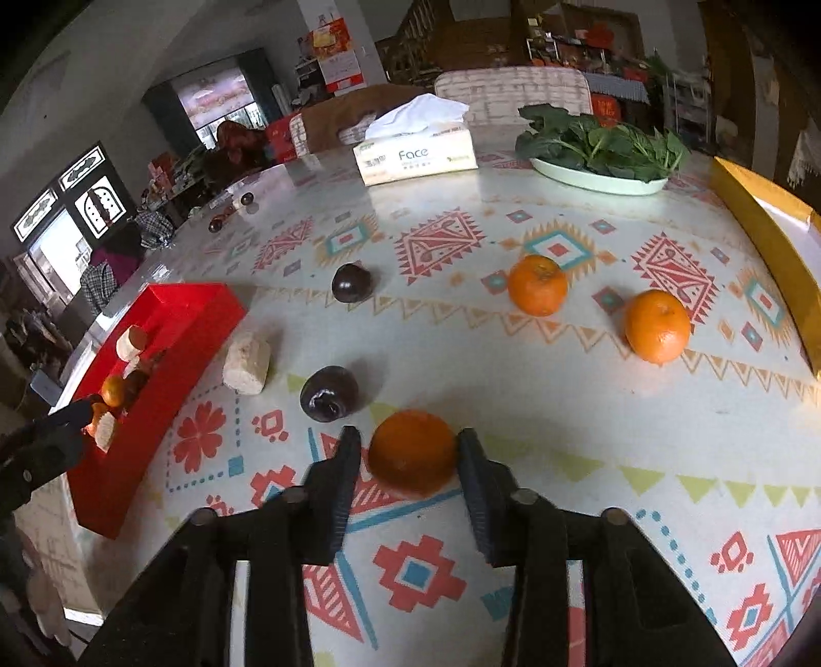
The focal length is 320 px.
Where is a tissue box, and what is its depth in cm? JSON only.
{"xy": [416, 154], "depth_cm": 30.5}
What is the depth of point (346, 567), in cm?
10.7
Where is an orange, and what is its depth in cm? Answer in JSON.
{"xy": [413, 452], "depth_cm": 10.2}
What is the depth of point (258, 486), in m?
0.14
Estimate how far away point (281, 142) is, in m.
2.17
